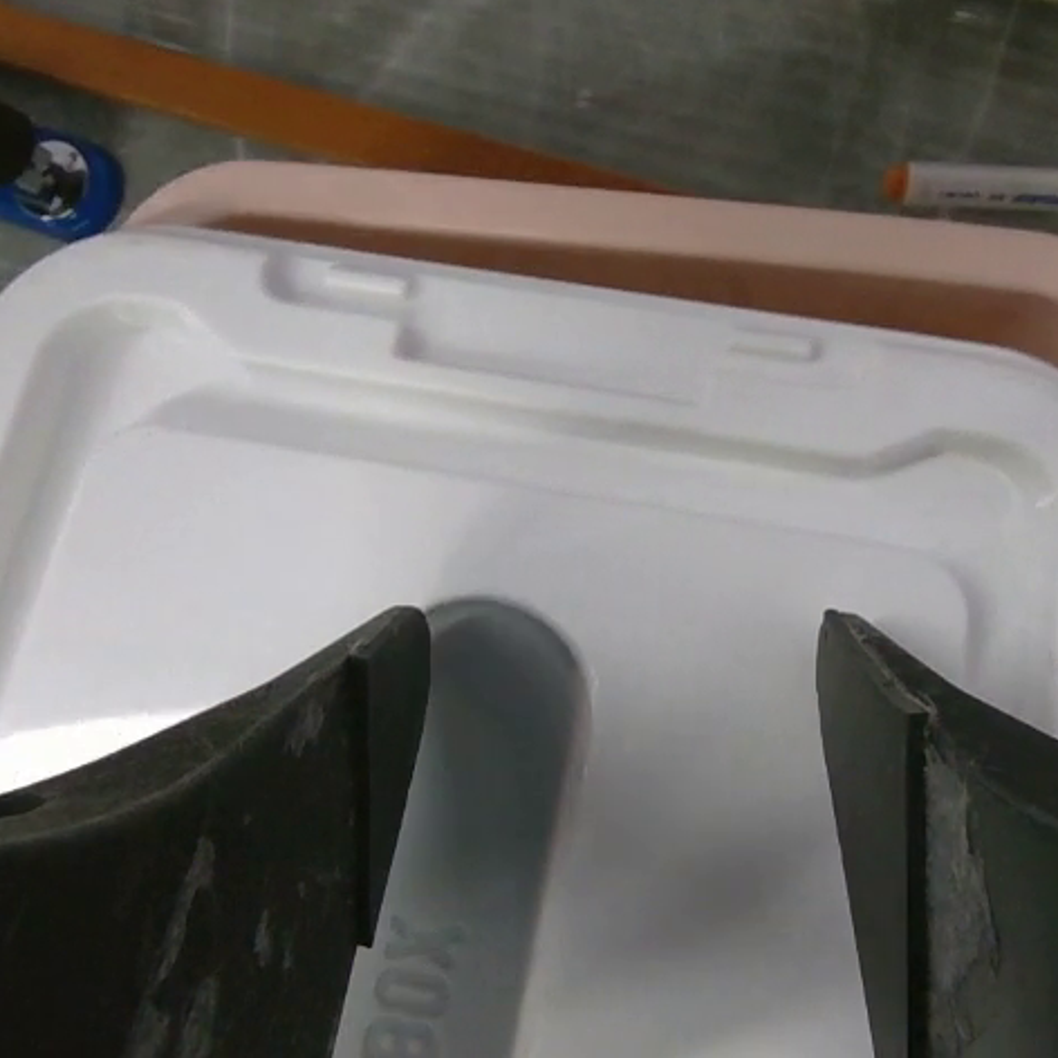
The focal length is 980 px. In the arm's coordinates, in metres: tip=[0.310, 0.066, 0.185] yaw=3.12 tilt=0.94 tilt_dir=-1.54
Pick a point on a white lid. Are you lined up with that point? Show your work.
White lid: at (698, 498)
Where the gripper would land, going straight down: (628, 634)
Gap right in the picture ~ 0.012 m
Gap up in the picture ~ 0.022 m
Picture right, in the arm's axes = (cos(yaw), sin(yaw)) = (cos(3.12), sin(3.12)) = (-1.000, 0.022)
Picture up, in the arm's axes = (-sin(yaw), cos(yaw)) = (-0.022, -1.000)
Move = gap right * picture right + gap up * picture up = 0.012 * (-1.000, 0.022) + 0.022 * (-0.022, -1.000) = (-0.012, -0.022) m
Target = tip + move = (0.310, 0.066) + (-0.012, -0.022) = (0.298, 0.044) m
Distance to move = sqrt((-0.012)**2 + (-0.022)**2) = 0.025 m
Lined up (within 0.02 m)? 0.025 >= 0.02, so no
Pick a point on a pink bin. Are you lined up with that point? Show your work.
Pink bin: at (655, 225)
Where the gripper would land, going straight down: (628, 634)
Gap right in the picture ~ 0.002 m
Gap up in the picture ~ 0.077 m
Picture right, in the arm's axes = (cos(yaw), sin(yaw)) = (cos(3.12), sin(3.12)) = (-1.000, 0.022)
Picture up, in the arm's axes = (-sin(yaw), cos(yaw)) = (-0.022, -1.000)
Move = gap right * picture right + gap up * picture up = 0.002 * (-1.000, 0.022) + 0.077 * (-0.022, -1.000) = (-0.004, -0.077) m
Target = tip + move = (0.310, 0.066) + (-0.004, -0.077) = (0.306, -0.011) m
Distance to move = sqrt((-0.004)**2 + (-0.077)**2) = 0.077 m
Lined up (within 0.02 m)? 0.077 >= 0.02, so no
